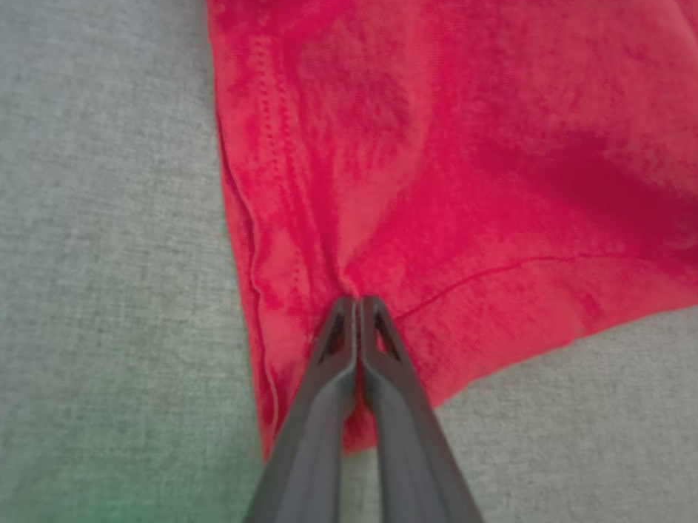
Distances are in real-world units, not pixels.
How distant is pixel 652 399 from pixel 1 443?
0.182 meters

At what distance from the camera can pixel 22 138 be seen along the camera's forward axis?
0.273ft

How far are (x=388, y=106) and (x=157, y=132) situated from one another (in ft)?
0.219

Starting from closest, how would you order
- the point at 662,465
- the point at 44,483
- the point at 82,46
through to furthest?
the point at 44,483
the point at 82,46
the point at 662,465

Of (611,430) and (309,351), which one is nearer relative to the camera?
(309,351)

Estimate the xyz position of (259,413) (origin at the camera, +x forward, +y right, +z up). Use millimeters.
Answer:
(81, -20, -34)

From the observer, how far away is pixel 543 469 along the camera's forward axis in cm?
10.3

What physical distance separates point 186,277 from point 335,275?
36mm

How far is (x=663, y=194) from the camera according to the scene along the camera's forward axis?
125mm

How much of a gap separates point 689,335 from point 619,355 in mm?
44

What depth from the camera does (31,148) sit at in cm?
8.3

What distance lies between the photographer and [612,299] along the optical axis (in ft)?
0.427

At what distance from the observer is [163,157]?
0.093 meters

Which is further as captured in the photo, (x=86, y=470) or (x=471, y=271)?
(x=471, y=271)

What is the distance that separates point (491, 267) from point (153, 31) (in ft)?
0.418

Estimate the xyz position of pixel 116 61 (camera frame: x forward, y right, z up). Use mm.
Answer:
(99, -66, 56)

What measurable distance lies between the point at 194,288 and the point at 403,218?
0.061 metres

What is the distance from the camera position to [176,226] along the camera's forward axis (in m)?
0.088

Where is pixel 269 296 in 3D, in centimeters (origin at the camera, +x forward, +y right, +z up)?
(8.9, -1.9, -0.8)

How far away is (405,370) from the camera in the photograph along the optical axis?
7.4cm

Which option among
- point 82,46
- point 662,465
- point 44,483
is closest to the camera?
point 44,483

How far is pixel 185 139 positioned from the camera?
0.096 metres
